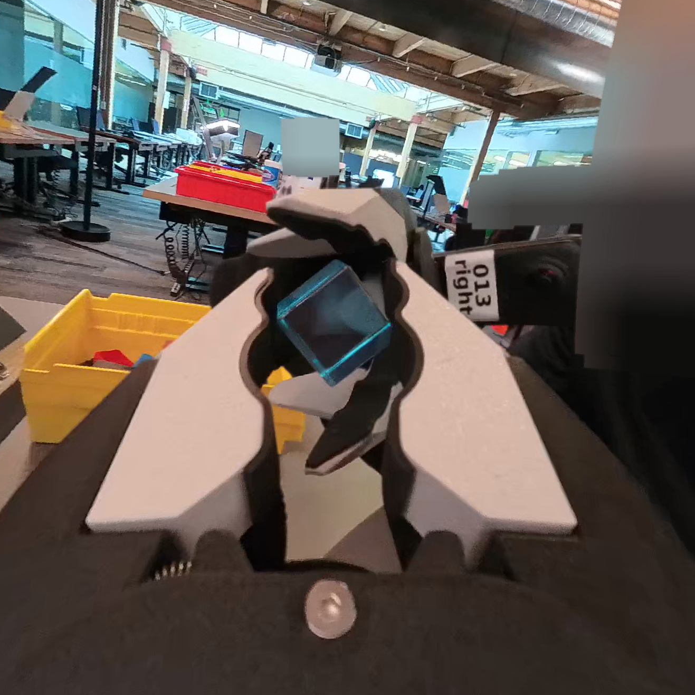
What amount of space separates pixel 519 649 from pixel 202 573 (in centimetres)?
3.8

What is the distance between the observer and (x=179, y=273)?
2.541m

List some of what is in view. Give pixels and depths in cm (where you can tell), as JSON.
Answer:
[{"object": "translucent blue glass-like cube", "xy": [332, 321]}, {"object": "yellow plastic bin", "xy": [89, 378], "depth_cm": 41.0}]

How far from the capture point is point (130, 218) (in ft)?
14.423

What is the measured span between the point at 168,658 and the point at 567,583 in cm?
4.9

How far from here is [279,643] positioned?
0.161 feet

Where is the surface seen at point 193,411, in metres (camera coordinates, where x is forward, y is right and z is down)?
(0.080, -0.029, 0.011)

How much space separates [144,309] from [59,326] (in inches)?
4.99

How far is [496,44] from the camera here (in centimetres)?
395.1

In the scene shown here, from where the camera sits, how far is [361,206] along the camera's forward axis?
0.141 m

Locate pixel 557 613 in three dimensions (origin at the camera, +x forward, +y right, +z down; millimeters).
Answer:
(53, 24, 30)

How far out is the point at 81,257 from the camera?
3015mm

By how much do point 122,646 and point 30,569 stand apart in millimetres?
20

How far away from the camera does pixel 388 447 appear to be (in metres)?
0.077

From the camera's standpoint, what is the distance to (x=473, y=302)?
0.244 meters
